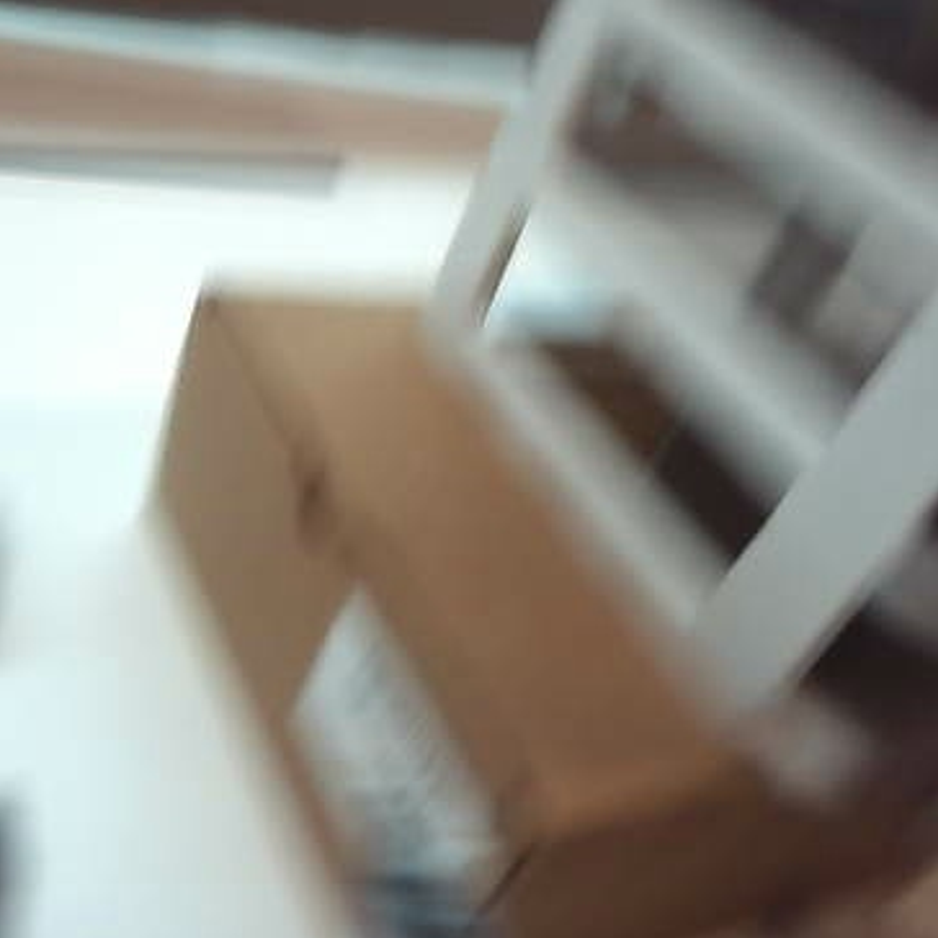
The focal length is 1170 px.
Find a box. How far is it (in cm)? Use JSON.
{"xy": [362, 529], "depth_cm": 24.7}
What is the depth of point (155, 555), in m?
0.347
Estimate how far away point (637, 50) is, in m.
0.247
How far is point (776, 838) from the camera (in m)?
0.259
